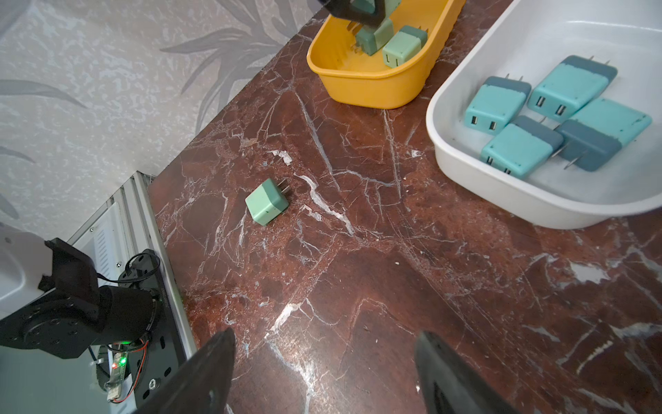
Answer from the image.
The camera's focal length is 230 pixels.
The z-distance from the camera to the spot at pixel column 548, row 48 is 25.9cm.
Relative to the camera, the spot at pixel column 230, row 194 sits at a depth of 36.8cm.
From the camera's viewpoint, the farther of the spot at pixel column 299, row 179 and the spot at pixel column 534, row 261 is the spot at pixel column 299, row 179.
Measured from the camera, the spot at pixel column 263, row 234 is 31.3cm away.
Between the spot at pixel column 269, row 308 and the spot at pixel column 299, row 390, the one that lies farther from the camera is the spot at pixel column 269, row 308.
